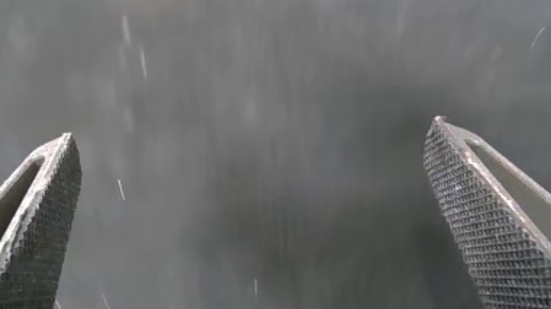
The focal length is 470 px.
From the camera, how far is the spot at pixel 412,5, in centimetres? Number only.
26.5

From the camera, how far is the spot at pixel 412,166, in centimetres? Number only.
22.7

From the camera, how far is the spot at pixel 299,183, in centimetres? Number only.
22.4

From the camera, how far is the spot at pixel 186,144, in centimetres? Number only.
23.2

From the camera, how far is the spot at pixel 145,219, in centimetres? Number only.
21.8

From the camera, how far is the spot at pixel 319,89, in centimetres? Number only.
24.4

